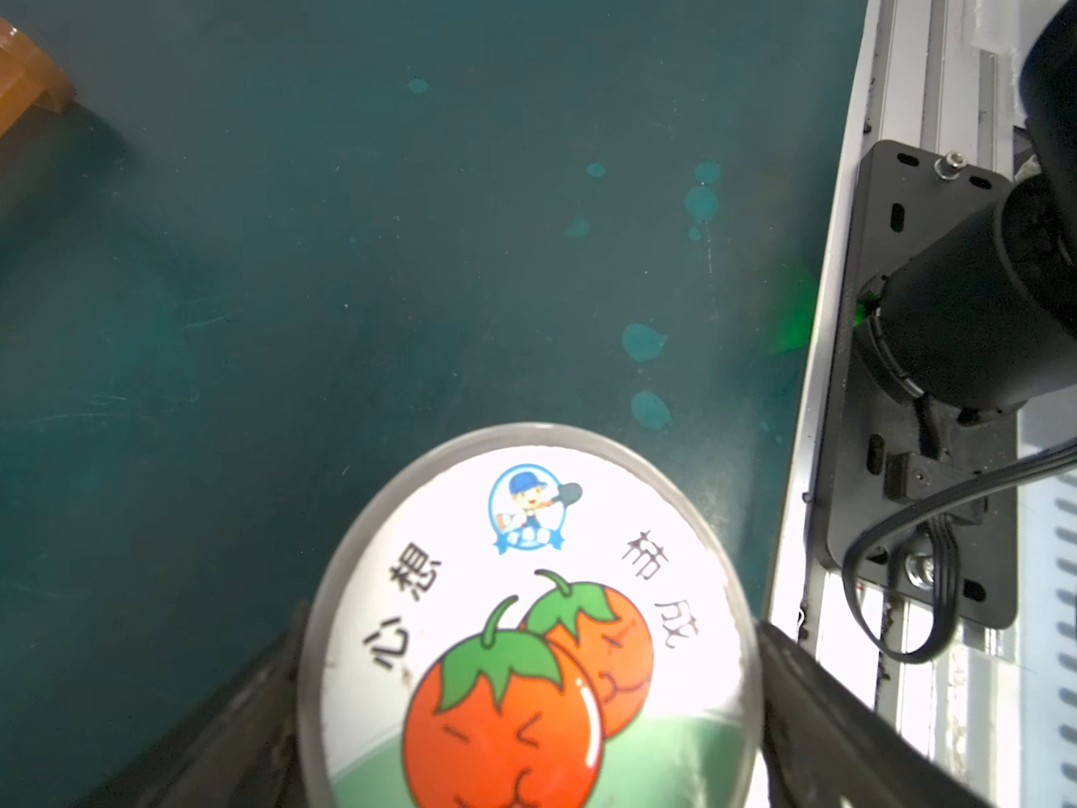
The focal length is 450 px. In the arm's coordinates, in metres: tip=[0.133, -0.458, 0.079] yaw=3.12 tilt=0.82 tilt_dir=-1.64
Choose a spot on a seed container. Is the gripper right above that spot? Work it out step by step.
Seed container: pixel (528, 630)
Spot straight below the gripper: (537, 646)
Gap right in the picture ≈ -0.003 m
Gap up in the picture ≈ 0.004 m
Picture right, in the arm's axes = (cos(yaw), sin(yaw)) = (cos(3.12), sin(3.12)) = (-1.000, 0.022)
Picture up, in the arm's axes = (-sin(yaw), cos(yaw)) = (-0.022, -1.000)
Move = gap right × picture right + gap up × picture up = -0.003 × (-1.000, 0.022) + 0.004 × (-0.022, -1.000) = (0.003, -0.004) m
Goal = tip + move = (0.133, -0.458) + (0.003, -0.004) = (0.136, -0.462) m
Length of the move = √(0.003² + (-0.004)²) = 0.005 m
Lined up (within 0.02 m)? 0.005 < 0.02, so yes
